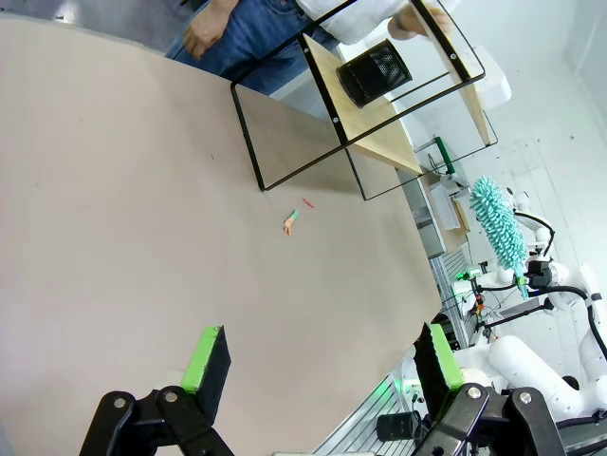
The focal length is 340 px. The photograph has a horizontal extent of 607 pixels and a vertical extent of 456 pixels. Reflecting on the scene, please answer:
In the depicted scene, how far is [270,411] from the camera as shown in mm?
395

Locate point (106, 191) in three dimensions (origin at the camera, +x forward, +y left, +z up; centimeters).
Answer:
(32.4, 22.1, 5.9)

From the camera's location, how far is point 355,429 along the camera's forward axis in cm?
78.0

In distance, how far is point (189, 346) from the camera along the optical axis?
13.48 inches

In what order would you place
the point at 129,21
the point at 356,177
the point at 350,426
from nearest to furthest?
1. the point at 350,426
2. the point at 356,177
3. the point at 129,21

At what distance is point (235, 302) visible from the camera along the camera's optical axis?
1.395ft

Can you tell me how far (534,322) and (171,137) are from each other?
394.1cm

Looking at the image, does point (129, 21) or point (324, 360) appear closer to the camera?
point (324, 360)

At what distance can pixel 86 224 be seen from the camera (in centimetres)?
29.3

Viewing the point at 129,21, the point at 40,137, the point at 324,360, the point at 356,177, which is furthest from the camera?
the point at 129,21

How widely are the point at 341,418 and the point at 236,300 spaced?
26.3 centimetres

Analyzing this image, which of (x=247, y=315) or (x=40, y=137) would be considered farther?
(x=247, y=315)

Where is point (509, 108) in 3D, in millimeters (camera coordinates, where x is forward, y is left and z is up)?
(2789, -1961, 1346)

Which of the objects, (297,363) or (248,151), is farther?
(248,151)

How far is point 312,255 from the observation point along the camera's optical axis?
619 millimetres

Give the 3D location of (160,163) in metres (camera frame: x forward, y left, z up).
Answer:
(0.402, 0.192, 0.105)

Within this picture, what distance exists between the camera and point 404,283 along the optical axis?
3.177 feet

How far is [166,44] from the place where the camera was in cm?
145.6

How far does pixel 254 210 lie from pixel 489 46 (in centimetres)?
297.4

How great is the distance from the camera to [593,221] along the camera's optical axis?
2432mm

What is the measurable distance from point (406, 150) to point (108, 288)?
63.7 centimetres

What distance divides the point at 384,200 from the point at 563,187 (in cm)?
266.2

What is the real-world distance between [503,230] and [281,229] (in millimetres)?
537
